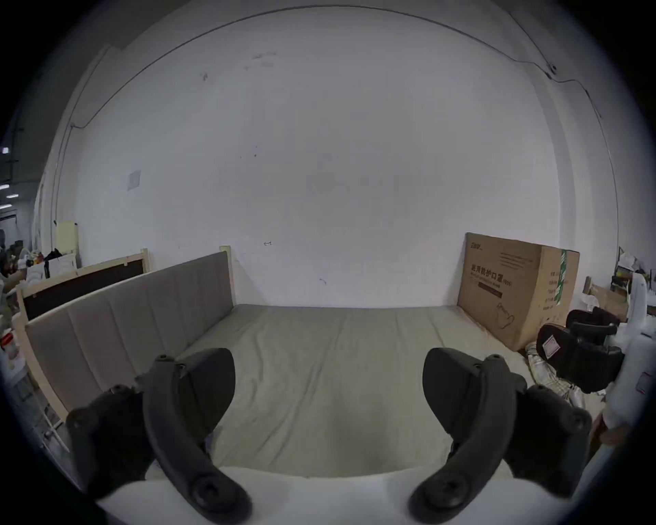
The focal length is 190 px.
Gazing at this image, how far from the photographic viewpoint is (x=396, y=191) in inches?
40.04

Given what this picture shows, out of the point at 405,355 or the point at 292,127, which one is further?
the point at 292,127

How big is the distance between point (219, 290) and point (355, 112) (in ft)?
4.26

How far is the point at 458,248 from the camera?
1062mm

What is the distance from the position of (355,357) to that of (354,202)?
78.7 cm

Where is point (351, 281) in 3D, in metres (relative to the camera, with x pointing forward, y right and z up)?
(1.136, 0.136, -0.107)

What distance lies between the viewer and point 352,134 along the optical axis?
0.96 m

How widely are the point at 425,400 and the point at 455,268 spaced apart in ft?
3.00

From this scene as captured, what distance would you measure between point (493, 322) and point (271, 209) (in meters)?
1.40

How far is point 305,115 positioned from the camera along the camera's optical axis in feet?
3.09

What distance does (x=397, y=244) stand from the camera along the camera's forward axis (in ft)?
3.54

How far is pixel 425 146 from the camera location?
3.069 feet

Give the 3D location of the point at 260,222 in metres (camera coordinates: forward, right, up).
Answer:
(1.090, -0.400, 0.243)

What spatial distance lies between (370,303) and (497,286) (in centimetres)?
75.0

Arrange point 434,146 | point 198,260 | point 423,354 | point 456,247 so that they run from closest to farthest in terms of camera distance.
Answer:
1. point 423,354
2. point 198,260
3. point 434,146
4. point 456,247

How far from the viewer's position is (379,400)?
473mm

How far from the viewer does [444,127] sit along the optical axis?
88.7 centimetres

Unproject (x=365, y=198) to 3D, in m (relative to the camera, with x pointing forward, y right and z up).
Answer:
(1.037, 0.206, 0.361)

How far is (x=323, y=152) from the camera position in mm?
992

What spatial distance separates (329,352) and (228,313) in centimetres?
69.6

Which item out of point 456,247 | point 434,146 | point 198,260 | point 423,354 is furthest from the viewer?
point 456,247

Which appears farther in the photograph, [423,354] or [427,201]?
[427,201]
